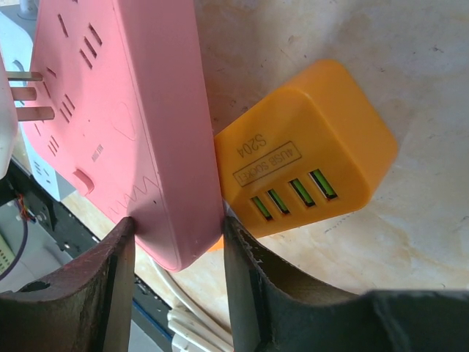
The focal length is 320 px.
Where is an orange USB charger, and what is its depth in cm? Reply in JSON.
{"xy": [307, 149], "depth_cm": 10.3}
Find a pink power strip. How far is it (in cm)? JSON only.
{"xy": [126, 141], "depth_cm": 11.7}
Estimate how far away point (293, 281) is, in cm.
7.6
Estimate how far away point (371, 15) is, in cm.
10.1
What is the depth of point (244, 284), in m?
0.085
